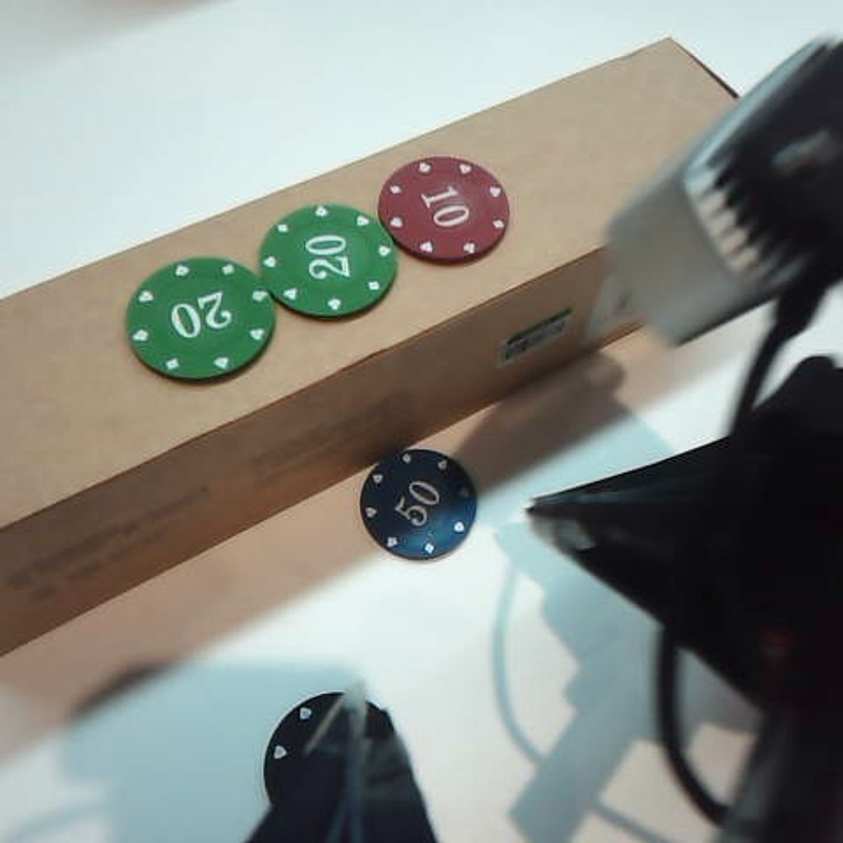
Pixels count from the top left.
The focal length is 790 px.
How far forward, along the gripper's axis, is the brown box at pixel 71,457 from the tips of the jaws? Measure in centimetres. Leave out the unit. 10.3
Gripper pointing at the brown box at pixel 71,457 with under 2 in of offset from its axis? No
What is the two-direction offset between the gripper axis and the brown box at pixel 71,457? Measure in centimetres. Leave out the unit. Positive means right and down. [-8.2, 2.3]
